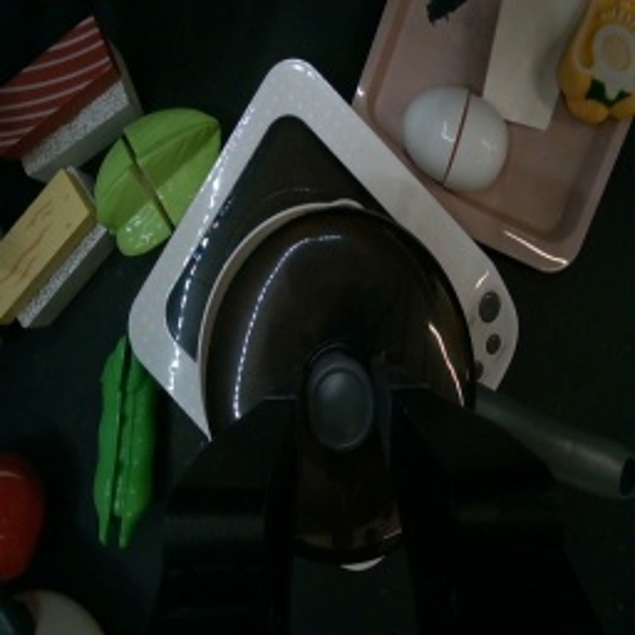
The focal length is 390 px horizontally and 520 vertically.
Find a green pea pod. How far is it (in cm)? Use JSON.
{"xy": [122, 489], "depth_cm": 22.8}
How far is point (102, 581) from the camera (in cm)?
25.9
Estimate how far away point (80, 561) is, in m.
0.259
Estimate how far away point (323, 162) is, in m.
0.222
